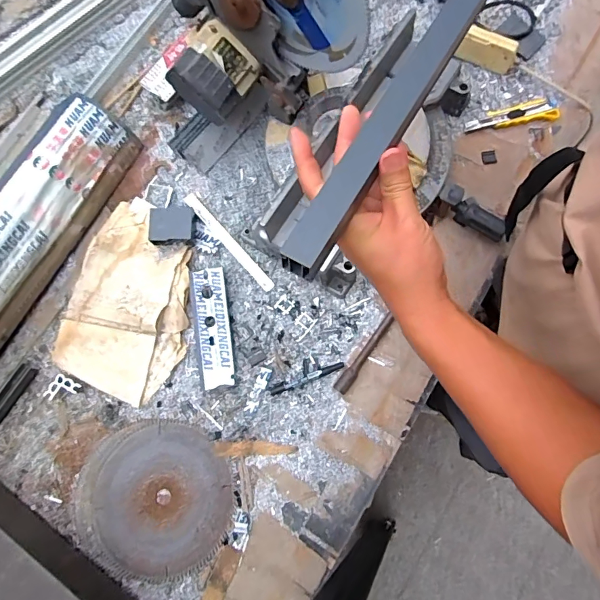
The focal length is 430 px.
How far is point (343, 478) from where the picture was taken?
2.255 feet

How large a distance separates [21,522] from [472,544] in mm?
1117

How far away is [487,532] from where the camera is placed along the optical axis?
122.8 cm

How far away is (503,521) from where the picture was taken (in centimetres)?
120.5

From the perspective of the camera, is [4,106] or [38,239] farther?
[4,106]

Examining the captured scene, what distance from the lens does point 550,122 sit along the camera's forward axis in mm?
797

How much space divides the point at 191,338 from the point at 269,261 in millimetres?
197

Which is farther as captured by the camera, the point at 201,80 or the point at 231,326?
the point at 231,326

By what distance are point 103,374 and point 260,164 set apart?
0.475 metres

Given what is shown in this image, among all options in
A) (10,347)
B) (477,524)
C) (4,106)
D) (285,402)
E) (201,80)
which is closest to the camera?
(201,80)

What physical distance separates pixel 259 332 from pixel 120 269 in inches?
10.99

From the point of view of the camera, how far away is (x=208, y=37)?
65.6 cm

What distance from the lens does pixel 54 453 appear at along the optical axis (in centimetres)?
78.2

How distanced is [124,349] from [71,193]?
0.940ft

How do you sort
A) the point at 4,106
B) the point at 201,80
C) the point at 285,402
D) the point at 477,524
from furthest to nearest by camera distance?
the point at 477,524, the point at 4,106, the point at 285,402, the point at 201,80

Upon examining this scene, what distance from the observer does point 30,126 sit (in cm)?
90.2

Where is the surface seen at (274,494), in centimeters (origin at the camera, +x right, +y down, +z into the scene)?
(-4.0, 31.7, 70.8)

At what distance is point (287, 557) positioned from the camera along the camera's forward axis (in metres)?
0.676

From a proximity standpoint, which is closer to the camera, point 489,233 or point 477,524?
point 489,233

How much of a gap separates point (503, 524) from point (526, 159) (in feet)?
3.462

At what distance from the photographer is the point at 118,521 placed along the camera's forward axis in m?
0.734

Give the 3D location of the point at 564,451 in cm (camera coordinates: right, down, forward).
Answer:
(19.3, 11.0, 30.0)

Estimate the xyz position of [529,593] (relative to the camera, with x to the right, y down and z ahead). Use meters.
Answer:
(0.644, 0.824, 1.164)
